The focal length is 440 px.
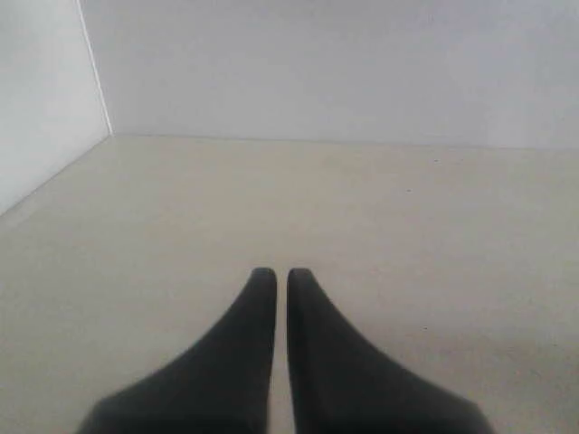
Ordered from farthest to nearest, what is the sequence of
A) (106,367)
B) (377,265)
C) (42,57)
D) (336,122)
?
(336,122), (42,57), (377,265), (106,367)

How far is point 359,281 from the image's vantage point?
417 mm

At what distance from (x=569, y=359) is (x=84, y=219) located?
0.498 meters

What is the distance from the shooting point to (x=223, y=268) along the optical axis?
17.35 inches

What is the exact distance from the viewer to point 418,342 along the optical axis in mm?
353

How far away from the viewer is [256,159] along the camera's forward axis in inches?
25.97

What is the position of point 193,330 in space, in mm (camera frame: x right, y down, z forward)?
(-78, 111, 371)

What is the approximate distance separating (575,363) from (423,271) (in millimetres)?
136

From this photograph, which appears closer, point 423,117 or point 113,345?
point 113,345

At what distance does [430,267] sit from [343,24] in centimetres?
35.4

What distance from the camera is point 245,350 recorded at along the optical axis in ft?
0.242

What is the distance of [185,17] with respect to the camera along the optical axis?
2.103ft

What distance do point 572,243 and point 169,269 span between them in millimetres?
407

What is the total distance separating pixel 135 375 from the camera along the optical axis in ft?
1.096

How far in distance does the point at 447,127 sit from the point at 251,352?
646 millimetres

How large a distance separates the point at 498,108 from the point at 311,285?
2.036 feet

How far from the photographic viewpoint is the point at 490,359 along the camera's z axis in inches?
13.27

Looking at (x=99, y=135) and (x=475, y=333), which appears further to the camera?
(x=99, y=135)

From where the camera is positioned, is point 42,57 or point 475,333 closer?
point 475,333

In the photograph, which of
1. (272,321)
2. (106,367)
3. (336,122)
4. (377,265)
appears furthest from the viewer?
(336,122)

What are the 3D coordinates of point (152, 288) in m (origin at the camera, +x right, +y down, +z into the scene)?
(-0.126, 0.086, 0.417)

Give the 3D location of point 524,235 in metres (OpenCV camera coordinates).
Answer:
(0.249, 0.041, 0.473)

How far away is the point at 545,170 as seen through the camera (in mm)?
599
